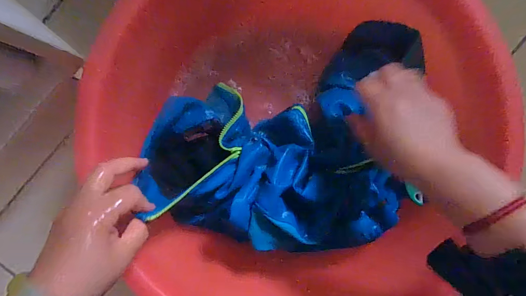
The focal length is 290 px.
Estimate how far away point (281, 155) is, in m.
0.353
